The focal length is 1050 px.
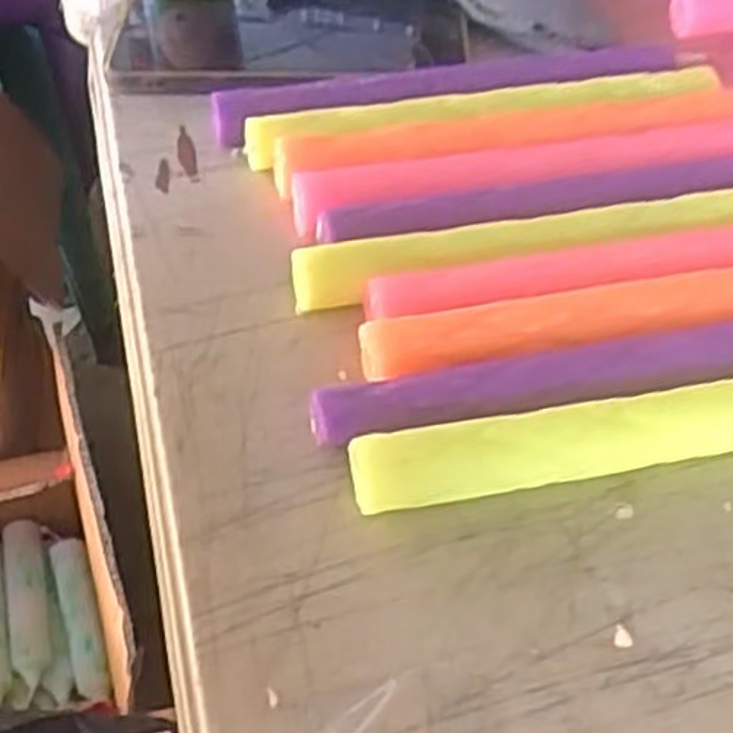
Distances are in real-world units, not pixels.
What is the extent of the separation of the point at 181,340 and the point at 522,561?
0.447 feet

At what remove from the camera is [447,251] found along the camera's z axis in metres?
0.355

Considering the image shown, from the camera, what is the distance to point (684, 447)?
314 mm

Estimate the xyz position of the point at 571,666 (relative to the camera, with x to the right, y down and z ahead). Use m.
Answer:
(0.052, 0.077, 0.268)

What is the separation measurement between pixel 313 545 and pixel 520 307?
10.3cm

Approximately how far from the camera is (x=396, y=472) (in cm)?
29.1

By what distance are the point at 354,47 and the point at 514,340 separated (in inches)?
10.19

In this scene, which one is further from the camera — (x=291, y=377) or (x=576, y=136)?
(x=576, y=136)

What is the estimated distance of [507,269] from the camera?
1.152 feet

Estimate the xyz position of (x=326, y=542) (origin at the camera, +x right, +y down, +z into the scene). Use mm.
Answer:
(-11, 50, 293)

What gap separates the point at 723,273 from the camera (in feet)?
1.155

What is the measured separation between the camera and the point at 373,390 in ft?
1.009

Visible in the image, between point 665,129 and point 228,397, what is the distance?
20.5cm

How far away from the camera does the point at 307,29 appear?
52.7 cm

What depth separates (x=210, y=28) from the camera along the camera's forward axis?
587 millimetres

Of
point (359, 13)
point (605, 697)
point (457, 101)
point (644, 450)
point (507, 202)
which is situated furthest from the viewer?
point (359, 13)

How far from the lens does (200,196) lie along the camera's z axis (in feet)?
1.336

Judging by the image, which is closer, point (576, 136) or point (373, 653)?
point (373, 653)

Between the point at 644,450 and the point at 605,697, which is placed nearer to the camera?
the point at 605,697

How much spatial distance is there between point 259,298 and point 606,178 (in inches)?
5.36

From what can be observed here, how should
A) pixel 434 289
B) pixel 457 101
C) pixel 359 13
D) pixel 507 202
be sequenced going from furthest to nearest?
pixel 359 13
pixel 457 101
pixel 507 202
pixel 434 289

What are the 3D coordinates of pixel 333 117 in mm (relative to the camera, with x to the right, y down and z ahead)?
(-13, -97, 410)

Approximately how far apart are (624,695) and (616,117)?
9.43 inches
